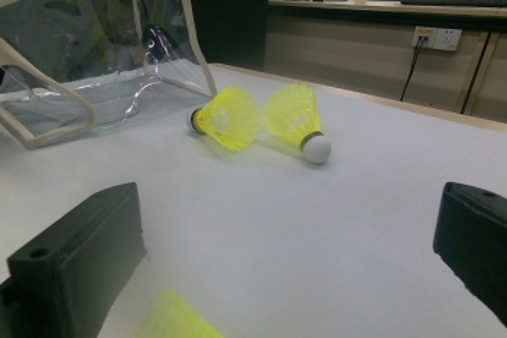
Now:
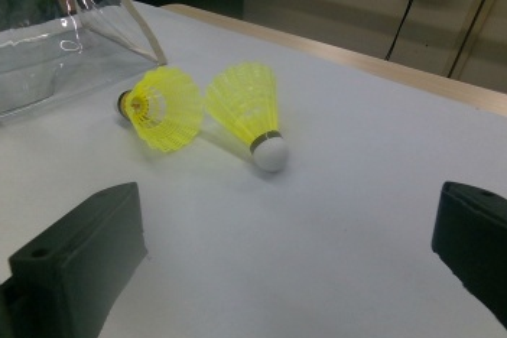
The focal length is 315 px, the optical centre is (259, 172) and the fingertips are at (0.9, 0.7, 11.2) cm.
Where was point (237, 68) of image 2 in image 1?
[289, 87]
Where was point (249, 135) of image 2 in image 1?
[299, 135]
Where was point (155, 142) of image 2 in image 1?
[222, 143]
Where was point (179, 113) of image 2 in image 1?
[239, 126]
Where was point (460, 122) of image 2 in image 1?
[467, 134]
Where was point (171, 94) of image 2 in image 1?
[233, 111]
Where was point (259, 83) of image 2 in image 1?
[305, 98]
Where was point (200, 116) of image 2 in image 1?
[256, 127]
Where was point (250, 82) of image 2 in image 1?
[298, 97]
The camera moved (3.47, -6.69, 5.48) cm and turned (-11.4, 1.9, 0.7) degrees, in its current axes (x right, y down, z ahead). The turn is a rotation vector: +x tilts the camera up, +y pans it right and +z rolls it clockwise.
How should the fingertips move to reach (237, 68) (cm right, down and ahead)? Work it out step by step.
Same point in image 1: (289, 87)
Lens distortion: small
With the camera's turn undone = (289, 87) rotated by (11.4, -1.9, -0.7) degrees = (279, 15)
Parallax in y = 15 - 68 = -53 px
Pixels from centre = 15 - 172 = -157 px
Depth = (focal length · move down - pixels from centre · move ahead) / parallax = (315 · (-6.69) - (-157) · 5.48) / (-53) = (-2107.35 - (-860.36)) / (-53) = -1246.99 / (-53) = 23.5 cm
Right of the camera = (x - centre x) · depth / focal length = (237 - 259) · 23.5 / 315 = -1.6 cm
Down from the camera = (y - centre y) · depth / focal length = (68 - 172) · 23.5 / 315 = -7.8 cm
From the fingertips = (right, down, depth) - fingertips = (-1.6, -7.8, 23.5) - (0.9, 0.7, 11.2) = (-2.5, -8.5, 12.3) cm
Would the fingertips close on that exact spot? no
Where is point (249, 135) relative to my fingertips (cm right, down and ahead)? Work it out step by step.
Same point in image 1: (299, 135)
Lens distortion: small
With the camera's turn undone = (299, 135) rotated by (11.4, -1.9, -0.7) degrees = (289, 69)
Parallax in y = 69 - 135 = -66 px
Pixels from centre = 69 - 172 = -103 px
Depth = (focal length · move down - pixels from centre · move ahead) / parallax = (315 · (-6.69) - (-103) · 5.48) / (-66) = (-2107.35 - (-564.44)) / (-66) = -1542.91 / (-66) = 23.4 cm
Right of the camera = (x - centre x) · depth / focal length = (249 - 259) · 23.4 / 315 = -0.7 cm
Down from the camera = (y - centre y) · depth / focal length = (135 - 172) · 23.4 / 315 = -2.7 cm
From the fingertips = (right, down, depth) - fingertips = (-0.7, -2.7, 23.4) - (0.9, 0.7, 11.2) = (-1.6, -3.4, 12.2) cm
Would the fingertips close on that exact spot? no
